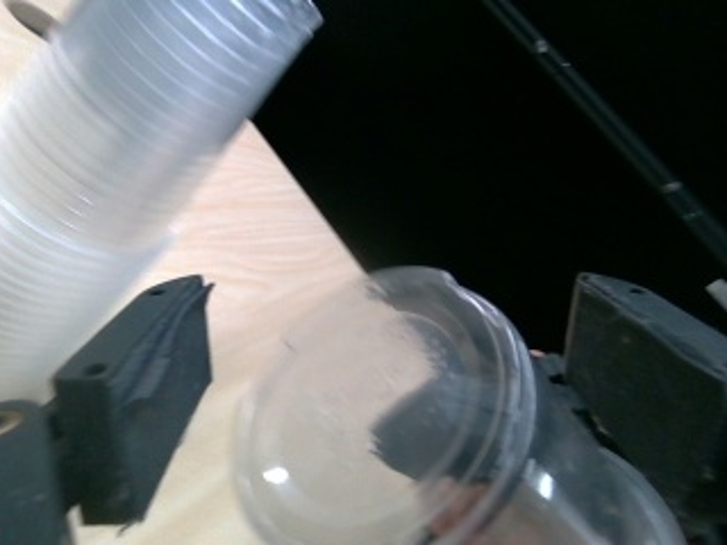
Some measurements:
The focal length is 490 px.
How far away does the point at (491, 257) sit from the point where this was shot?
0.714 metres or so.
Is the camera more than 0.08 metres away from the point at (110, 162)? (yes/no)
yes
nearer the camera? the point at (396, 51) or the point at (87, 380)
It's the point at (87, 380).
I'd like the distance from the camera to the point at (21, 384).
It's roughly 0.182 metres from the lens.
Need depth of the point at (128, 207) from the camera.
Somewhere near 0.145 metres.
